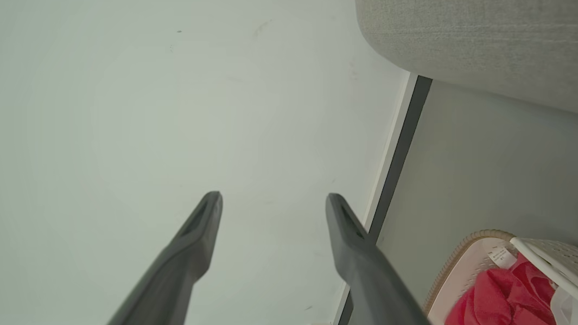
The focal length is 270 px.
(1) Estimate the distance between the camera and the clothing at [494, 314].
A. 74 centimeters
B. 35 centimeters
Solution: B. 35 centimeters
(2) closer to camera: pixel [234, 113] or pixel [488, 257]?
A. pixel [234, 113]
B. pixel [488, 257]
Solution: B. pixel [488, 257]
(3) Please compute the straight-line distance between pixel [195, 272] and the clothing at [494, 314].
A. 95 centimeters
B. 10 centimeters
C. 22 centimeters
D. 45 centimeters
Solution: D. 45 centimeters
